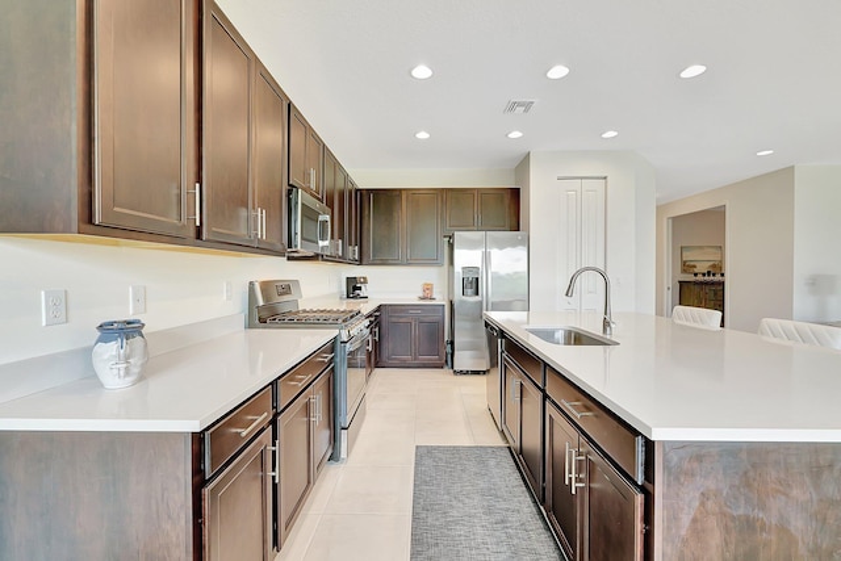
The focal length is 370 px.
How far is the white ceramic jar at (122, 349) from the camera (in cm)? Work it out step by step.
Opposite edges: (120, 319), (120, 388)
Actual size: about 21.3 cm
Size in pixels = 388 - 319 = 69 px
Depth = focal length * actual size / size in pixels = 370 * 21.3 / 69 = 114.2 cm
